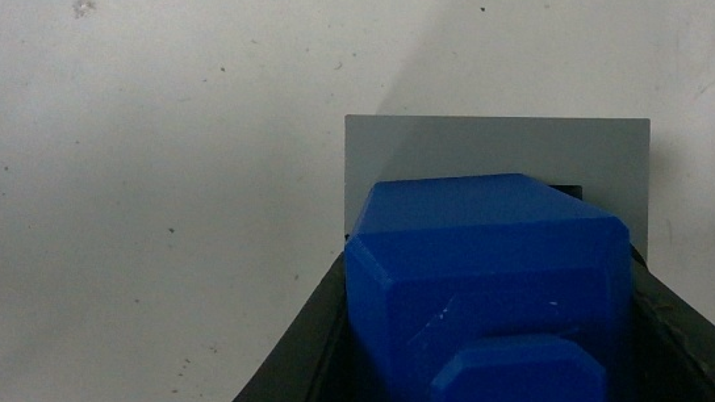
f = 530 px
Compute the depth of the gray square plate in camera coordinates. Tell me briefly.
The estimated depth of the gray square plate from the camera is 15.0 centimeters.
